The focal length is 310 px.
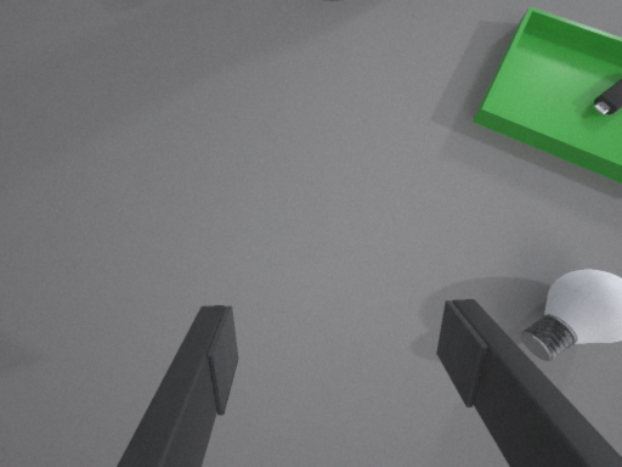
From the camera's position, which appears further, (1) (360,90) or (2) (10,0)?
(2) (10,0)

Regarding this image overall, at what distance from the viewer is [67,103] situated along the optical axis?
228 mm

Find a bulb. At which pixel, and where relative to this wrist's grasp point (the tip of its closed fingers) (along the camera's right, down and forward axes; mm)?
[577,314], offset (121, 9, 54)

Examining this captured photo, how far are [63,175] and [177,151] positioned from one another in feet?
0.264

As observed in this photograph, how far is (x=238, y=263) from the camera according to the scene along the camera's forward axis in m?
0.192

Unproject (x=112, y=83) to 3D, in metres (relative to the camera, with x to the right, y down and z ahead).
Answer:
(-0.149, -0.113, 0.231)

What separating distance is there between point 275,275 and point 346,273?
0.145 feet

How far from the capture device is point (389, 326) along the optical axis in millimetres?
179

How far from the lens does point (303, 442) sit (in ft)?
0.545

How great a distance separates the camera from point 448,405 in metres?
0.168

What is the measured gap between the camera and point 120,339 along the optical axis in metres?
0.184

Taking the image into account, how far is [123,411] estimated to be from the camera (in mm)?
174

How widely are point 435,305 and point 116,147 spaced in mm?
237

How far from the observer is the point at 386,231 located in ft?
0.635

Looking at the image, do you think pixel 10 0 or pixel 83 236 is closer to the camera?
pixel 83 236

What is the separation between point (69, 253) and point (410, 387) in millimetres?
224

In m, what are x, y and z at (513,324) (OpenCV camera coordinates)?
(0.116, 0.052, 0.177)

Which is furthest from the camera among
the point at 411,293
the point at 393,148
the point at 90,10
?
the point at 90,10

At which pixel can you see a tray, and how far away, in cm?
(558, 91), 21.0 cm
